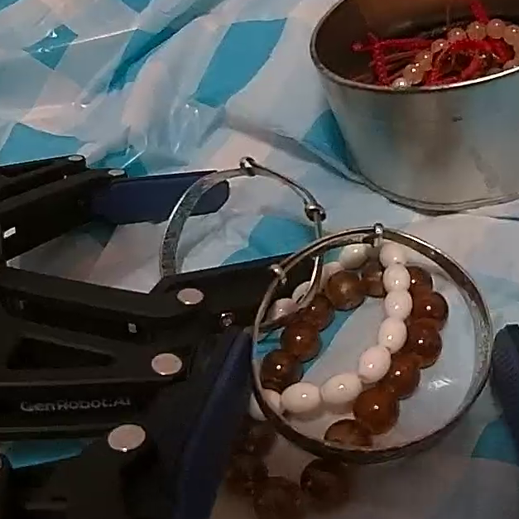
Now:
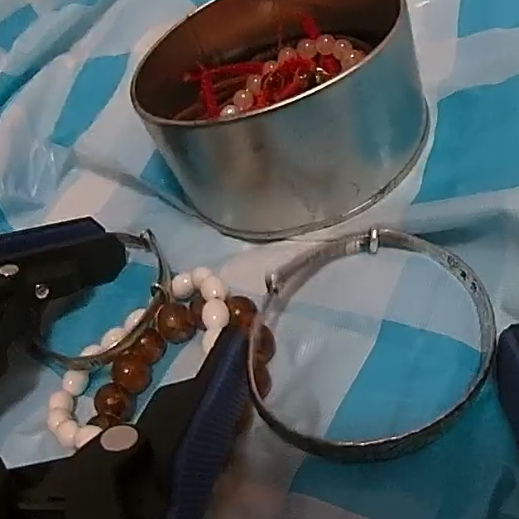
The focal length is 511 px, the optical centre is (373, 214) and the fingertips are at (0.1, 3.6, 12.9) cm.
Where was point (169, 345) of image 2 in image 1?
[336, 313]
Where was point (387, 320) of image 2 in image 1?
out of view
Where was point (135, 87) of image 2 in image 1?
[315, 49]
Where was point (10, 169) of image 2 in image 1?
[153, 125]
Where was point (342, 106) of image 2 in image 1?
out of view
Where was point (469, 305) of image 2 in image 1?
out of view
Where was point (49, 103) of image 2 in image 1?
[191, 63]
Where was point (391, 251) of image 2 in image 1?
out of view
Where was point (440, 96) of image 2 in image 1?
out of view
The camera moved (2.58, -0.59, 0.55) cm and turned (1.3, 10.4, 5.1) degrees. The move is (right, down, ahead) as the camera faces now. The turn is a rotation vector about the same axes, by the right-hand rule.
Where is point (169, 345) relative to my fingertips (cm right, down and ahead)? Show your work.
In image 1: (336, 313)
Lens distortion: too large to triangulate
Depth ≈ 14.1 cm
Right of the camera ≈ -6.1 cm
Down from the camera ≈ 3.9 cm
From the fingertips = (right, down, depth) - fingertips = (-6.1, 3.9, 14.1) - (0.1, 3.6, 12.9) = (-6.2, 0.3, 1.2) cm
Between the fingers? no
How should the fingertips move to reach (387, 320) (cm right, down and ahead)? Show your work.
In image 1: out of view, so can't triangulate
Depth ≈ 13.3 cm
Right of the camera = (x - centre x) * depth / focal length = (387 - 373) * 13.3 / 511 = 0.4 cm
Down from the camera = (y - centre y) * depth / focal length = (320 - 214) * 13.3 / 511 = 2.8 cm
From the fingertips = (right, down, depth) - fingertips = (0.4, 2.8, 13.3) - (0.1, 3.6, 12.9) = (0.3, -0.8, 0.4) cm
Between the fingers? maybe
